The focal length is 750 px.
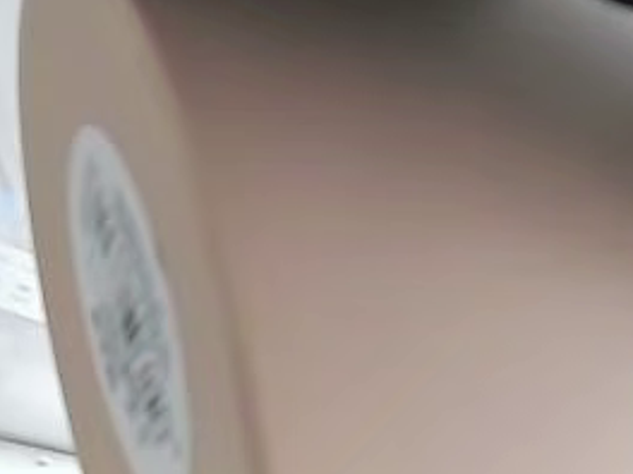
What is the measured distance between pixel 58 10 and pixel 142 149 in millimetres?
27

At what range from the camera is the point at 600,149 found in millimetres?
82

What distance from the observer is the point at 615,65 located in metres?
0.09

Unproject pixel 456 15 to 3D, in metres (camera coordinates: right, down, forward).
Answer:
(0.016, -0.026, 0.084)

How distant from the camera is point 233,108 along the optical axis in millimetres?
74

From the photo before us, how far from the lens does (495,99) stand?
0.08 m

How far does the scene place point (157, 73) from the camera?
7.4 cm

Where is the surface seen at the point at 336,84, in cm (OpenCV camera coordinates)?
(0.2, -1.6, 7.7)

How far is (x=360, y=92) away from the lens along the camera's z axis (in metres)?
0.08

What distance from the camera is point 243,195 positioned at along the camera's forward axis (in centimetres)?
7.2

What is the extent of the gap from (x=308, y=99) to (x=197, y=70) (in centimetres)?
1.1

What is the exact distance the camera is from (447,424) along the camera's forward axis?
77 mm

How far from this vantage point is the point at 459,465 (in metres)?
0.08

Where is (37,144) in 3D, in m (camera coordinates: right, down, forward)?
(-0.042, -0.014, 0.113)

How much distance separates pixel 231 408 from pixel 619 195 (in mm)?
48

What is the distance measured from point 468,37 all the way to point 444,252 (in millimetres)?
25
